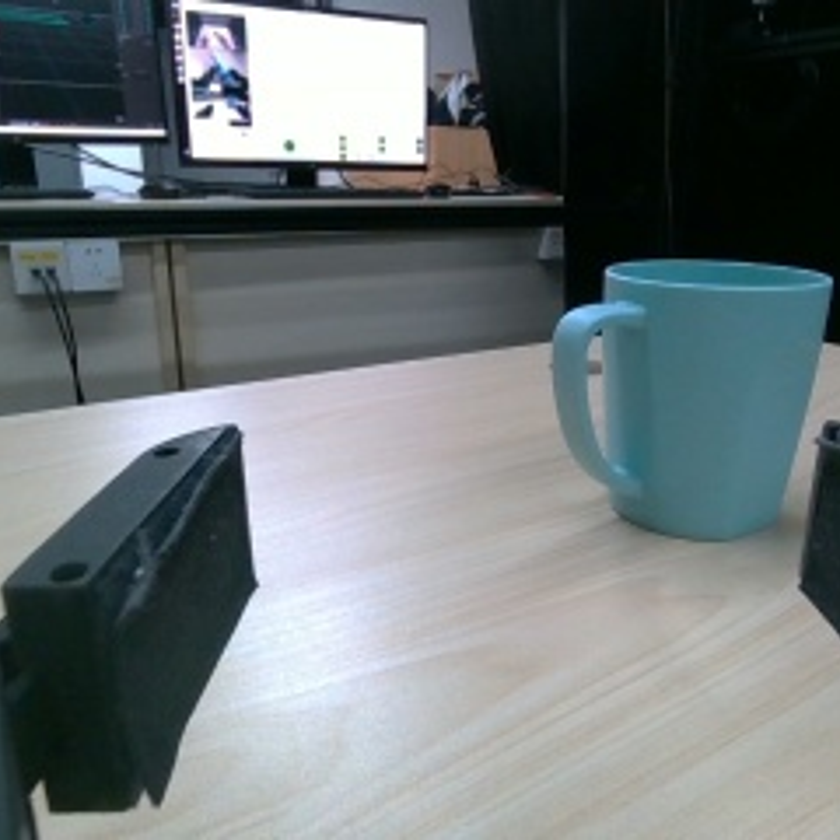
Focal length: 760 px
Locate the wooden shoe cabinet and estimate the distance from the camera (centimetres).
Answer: Not in frame
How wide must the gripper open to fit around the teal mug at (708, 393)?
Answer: Roughly 10 centimetres
